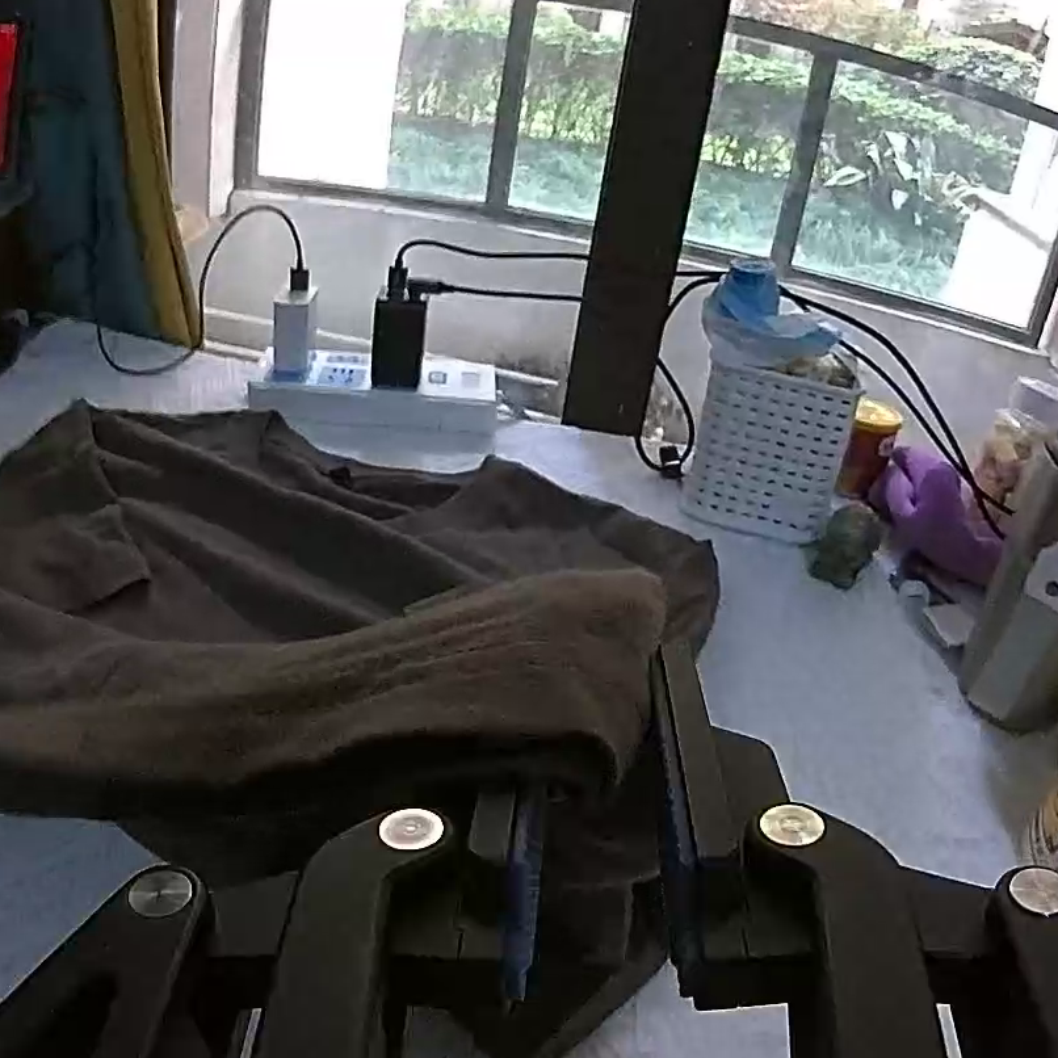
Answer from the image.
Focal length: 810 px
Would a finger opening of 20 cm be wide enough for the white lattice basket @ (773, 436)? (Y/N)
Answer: Y.
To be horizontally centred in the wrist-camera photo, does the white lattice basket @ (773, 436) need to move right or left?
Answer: Left.
